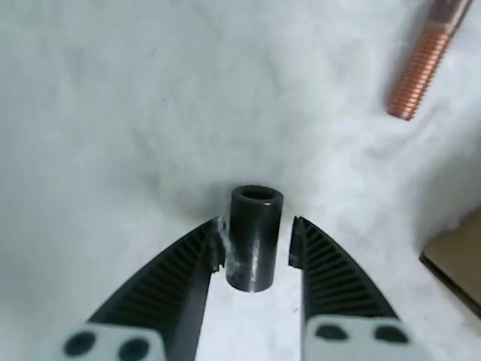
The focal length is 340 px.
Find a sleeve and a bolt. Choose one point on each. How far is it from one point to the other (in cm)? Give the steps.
Sleeve: pixel (256, 241), depth ≈ 12.0 cm
Bolt: pixel (421, 65), depth ≈ 10.7 cm
Gap across the image ≈ 7.8 cm
Depth gap = 12.0 - 10.7 = 1.3 cm
Straight-line distance = √(gap across the image² + depth gap²) = √(7.8² + 1.3²) = 7.9 cm
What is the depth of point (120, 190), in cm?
13.3
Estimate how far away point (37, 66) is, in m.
0.113
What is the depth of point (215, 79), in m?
0.116
